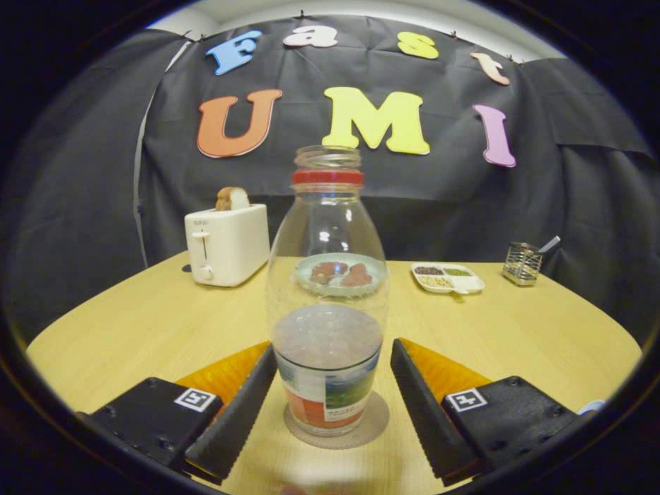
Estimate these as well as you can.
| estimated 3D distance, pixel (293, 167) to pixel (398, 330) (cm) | 57.6 |
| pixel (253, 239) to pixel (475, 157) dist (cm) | 76.4 |
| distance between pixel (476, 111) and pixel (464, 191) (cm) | 42.1 |
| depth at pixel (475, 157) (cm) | 63.2 |
